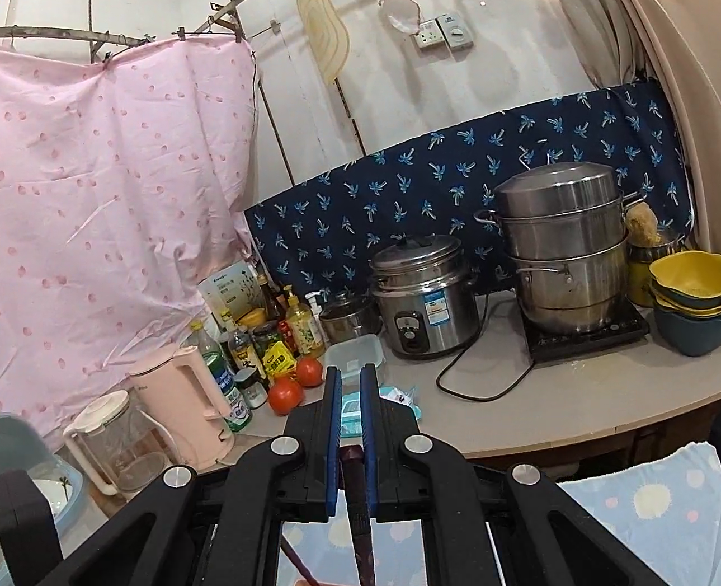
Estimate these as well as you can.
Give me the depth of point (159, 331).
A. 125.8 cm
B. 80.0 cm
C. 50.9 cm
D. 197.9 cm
B

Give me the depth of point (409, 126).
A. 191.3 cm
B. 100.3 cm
B

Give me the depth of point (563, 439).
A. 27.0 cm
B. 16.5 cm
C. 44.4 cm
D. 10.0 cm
C

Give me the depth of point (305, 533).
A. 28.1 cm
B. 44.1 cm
B

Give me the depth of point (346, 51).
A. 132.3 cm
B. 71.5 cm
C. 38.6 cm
B

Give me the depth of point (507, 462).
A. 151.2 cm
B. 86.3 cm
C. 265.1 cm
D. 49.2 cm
D

